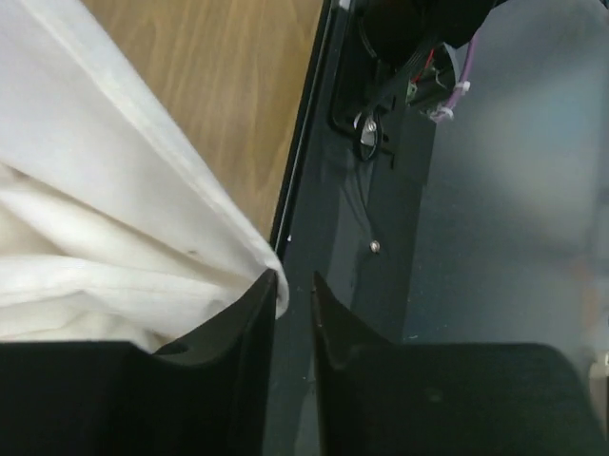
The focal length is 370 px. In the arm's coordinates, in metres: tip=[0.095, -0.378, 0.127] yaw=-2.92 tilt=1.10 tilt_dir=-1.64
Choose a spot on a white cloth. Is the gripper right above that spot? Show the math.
White cloth: pixel (126, 242)
Going straight down, the gripper lands at: (216, 283)
Error right in the image ≈ -0.057 m
Error up in the image ≈ 0.020 m
Image right, in the arm's axes = (cos(yaw), sin(yaw)) = (cos(-2.92), sin(-2.92)) = (-0.976, -0.220)
Image up, in the arm's axes = (-sin(yaw), cos(yaw)) = (0.220, -0.976)
Move = error right × image right + error up × image up = -0.057 × (-0.976, -0.220) + 0.020 × (0.220, -0.976) = (0.060, -0.007) m
Goal = tip + move = (0.095, -0.378) + (0.060, -0.007) = (0.155, -0.385) m
Distance to move = √(0.060² + (-0.007)²) = 0.060 m
Lined up (within 0.02 m)? 0.060 ≥ 0.02, so no
